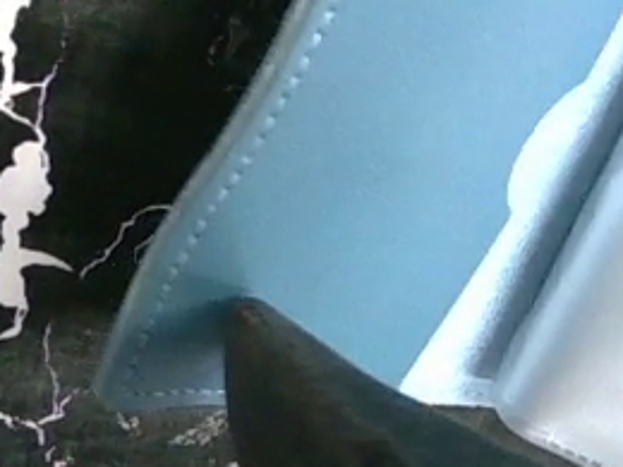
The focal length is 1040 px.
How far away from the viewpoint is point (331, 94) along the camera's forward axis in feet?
0.426

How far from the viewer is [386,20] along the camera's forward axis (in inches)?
5.03

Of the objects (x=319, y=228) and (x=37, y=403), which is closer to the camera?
(x=319, y=228)

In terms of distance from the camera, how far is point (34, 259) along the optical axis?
0.526 feet

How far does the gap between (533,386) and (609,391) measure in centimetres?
1.1

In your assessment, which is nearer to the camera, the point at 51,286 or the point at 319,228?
the point at 319,228

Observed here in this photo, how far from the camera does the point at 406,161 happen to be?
0.144 meters

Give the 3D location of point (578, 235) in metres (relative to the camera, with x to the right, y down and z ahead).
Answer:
(0.039, 0.000, 0.175)

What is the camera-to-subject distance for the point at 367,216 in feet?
0.479

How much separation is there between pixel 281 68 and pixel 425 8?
19 mm

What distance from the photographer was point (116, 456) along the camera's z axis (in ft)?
0.602

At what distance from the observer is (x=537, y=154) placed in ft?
0.525

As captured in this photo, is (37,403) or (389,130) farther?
(37,403)

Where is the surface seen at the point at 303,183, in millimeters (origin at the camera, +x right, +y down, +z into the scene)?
(-2, -6, 136)

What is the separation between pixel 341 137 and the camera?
0.443 ft

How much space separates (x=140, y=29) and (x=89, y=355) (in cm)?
5.6

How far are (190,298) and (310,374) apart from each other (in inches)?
1.13

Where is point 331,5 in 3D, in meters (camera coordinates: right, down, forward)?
(0.002, -0.026, 0.122)

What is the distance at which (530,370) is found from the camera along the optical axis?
18.3 centimetres

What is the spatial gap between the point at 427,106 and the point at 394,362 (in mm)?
48
